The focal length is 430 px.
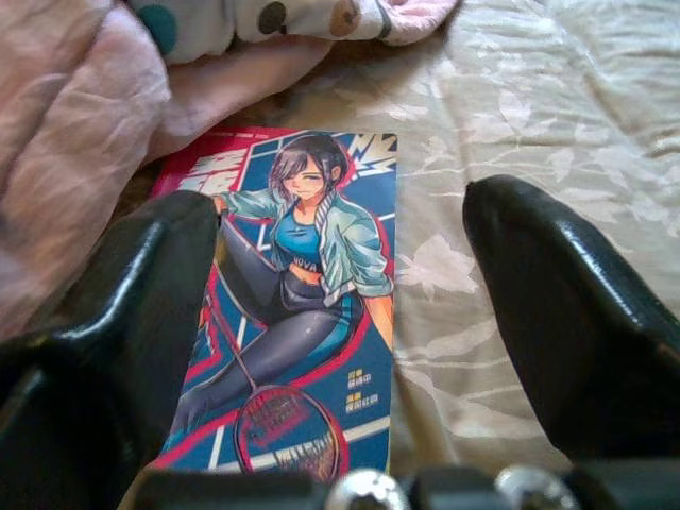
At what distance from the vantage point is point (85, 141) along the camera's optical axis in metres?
0.199

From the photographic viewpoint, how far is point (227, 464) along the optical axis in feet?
0.565

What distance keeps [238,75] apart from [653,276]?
0.924 feet

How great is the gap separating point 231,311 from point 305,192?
0.084 metres

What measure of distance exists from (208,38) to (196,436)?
0.746 feet

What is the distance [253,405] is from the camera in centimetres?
18.5

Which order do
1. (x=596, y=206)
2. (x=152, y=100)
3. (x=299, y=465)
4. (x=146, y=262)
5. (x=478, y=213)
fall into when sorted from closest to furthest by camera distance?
(x=146, y=262) < (x=478, y=213) < (x=299, y=465) < (x=152, y=100) < (x=596, y=206)

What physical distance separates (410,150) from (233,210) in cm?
13.1

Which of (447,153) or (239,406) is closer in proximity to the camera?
(239,406)

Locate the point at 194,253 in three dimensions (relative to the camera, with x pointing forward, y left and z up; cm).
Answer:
(8.3, 2.8, -0.1)

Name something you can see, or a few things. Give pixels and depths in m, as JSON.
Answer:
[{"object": "book", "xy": [292, 308], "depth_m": 0.210}]

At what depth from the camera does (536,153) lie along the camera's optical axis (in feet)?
0.991

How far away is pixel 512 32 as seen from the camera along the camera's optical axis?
399 millimetres

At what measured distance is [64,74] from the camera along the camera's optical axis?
0.196m

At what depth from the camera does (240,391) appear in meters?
0.188

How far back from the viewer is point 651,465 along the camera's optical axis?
4.5cm

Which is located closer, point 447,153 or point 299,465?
point 299,465

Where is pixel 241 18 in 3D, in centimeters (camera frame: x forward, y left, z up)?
(26.7, 5.9, 14.5)
